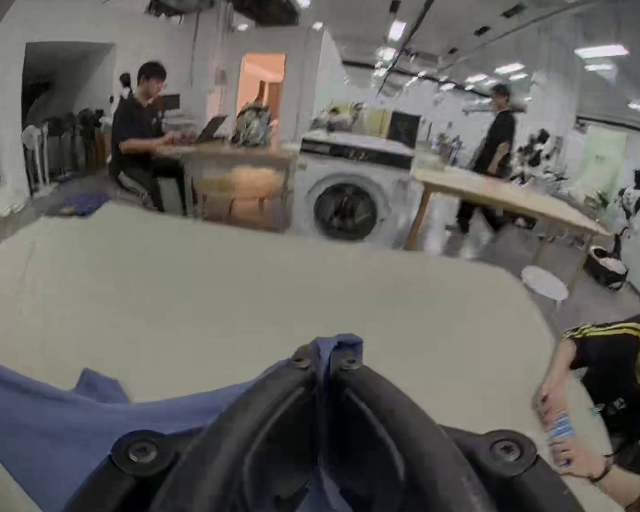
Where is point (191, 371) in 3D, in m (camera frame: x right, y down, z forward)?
(-0.230, 0.211, 0.397)

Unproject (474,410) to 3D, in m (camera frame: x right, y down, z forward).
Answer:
(0.287, 0.298, 0.370)

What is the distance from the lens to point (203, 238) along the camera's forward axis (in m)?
0.790

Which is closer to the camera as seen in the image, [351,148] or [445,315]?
[445,315]

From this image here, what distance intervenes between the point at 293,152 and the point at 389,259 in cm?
84.5

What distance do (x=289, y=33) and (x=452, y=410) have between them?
268.49 inches

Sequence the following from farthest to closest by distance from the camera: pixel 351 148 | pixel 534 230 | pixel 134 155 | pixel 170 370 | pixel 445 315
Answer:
pixel 534 230, pixel 134 155, pixel 351 148, pixel 445 315, pixel 170 370

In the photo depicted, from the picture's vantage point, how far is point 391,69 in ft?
20.289

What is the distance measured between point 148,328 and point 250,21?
7.079 m

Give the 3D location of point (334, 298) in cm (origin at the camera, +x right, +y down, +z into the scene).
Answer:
(3.5, 10.4, 62.5)

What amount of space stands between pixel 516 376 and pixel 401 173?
1.022 meters

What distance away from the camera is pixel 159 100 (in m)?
3.850

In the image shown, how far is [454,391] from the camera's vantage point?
0.410 metres

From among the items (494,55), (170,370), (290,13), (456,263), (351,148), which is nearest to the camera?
(170,370)

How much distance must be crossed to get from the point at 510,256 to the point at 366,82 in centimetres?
673.9

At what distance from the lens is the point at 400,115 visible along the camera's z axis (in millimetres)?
6608

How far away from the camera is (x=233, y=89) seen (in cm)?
520.5

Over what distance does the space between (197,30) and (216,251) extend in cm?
646.5

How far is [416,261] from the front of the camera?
32.17 inches

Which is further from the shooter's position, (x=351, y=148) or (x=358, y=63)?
(x=358, y=63)

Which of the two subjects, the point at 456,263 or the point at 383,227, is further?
the point at 383,227

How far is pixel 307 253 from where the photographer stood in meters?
0.790

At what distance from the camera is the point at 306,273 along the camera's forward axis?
698 millimetres
